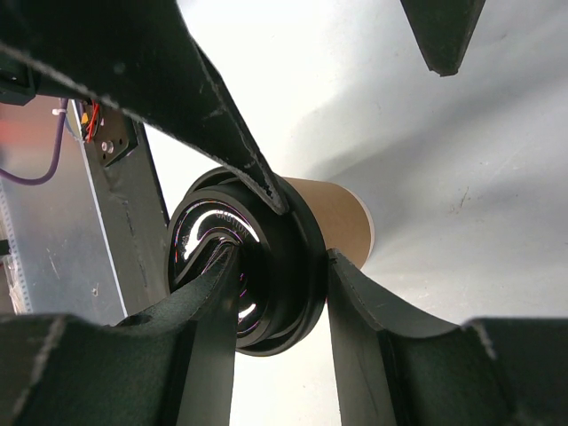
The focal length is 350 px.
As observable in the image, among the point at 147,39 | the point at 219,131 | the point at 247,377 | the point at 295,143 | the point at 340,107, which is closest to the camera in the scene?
the point at 147,39

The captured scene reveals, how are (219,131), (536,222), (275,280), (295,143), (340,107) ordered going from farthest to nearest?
(295,143) → (340,107) → (536,222) → (275,280) → (219,131)

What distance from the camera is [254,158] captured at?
11.0 cm

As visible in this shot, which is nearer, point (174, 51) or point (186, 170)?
point (174, 51)

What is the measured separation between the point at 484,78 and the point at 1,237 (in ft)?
2.691

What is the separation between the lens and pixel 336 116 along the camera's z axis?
0.734 ft

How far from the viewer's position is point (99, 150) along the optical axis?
392 mm

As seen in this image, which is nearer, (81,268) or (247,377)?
(247,377)

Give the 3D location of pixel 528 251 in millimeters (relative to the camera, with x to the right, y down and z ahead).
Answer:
(119, 18, 170)

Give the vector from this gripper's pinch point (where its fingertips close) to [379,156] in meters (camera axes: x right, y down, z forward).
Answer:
(0.056, -0.053, 0.061)

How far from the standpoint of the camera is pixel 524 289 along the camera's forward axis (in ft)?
0.568

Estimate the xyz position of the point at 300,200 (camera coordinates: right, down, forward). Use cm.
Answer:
(0.5, -0.6, 14.0)

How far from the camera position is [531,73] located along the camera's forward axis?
162 millimetres

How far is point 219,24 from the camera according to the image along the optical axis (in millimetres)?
275

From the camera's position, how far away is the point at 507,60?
0.546 ft

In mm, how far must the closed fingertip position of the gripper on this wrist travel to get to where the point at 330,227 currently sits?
27

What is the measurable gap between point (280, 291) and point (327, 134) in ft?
0.423

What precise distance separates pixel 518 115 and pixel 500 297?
92 mm

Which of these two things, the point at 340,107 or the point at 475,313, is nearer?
the point at 475,313

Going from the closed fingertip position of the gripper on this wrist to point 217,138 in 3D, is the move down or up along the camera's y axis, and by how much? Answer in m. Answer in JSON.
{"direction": "up", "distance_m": 0.038}

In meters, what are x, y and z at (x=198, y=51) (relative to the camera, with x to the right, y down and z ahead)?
(-0.020, -0.036, 0.076)

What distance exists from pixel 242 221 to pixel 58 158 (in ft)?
1.482

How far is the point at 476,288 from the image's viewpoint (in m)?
0.186

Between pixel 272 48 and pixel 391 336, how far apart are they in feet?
0.780

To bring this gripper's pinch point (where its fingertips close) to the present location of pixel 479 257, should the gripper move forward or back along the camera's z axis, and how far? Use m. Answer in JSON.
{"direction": "forward", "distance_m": 0.034}

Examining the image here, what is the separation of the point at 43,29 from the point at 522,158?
19.1cm

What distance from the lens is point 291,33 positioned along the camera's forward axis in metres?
0.236
